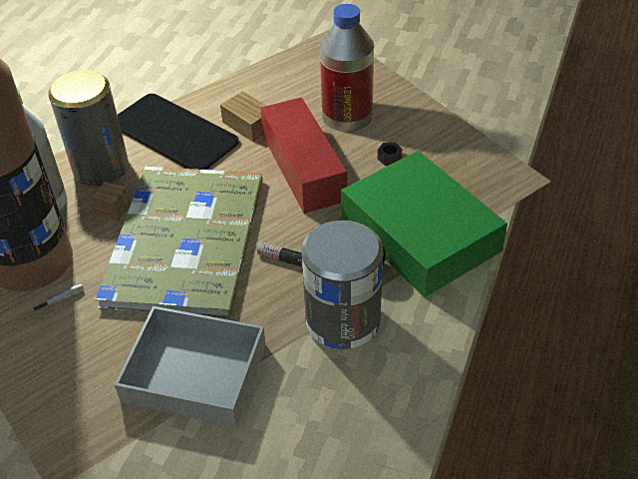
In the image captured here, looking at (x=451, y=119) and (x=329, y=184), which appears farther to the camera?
(x=451, y=119)

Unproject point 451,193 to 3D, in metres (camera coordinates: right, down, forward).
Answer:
(0.140, -0.049, 0.919)

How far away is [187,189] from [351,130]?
219mm

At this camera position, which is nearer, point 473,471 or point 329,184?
point 329,184

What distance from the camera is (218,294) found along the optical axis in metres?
0.870

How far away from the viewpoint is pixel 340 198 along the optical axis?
0.969 meters

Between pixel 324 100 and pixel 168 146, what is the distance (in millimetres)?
195

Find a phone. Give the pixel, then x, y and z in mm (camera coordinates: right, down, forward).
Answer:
(175,132), at (-175, -131, 1058)

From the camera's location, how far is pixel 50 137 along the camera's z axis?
1071mm

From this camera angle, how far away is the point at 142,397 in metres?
0.785

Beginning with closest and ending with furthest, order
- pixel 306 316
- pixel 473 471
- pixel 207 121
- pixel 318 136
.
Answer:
pixel 306 316 < pixel 318 136 < pixel 207 121 < pixel 473 471

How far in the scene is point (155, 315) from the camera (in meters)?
0.846

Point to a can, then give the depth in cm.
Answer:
(342, 283), 76.1 cm

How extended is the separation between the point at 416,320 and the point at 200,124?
389 millimetres

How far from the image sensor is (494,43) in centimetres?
118.3

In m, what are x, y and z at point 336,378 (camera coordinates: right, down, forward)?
(0.016, 0.131, 0.814)

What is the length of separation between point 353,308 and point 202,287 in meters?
0.174

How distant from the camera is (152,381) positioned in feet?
2.669

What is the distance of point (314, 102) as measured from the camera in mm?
1104
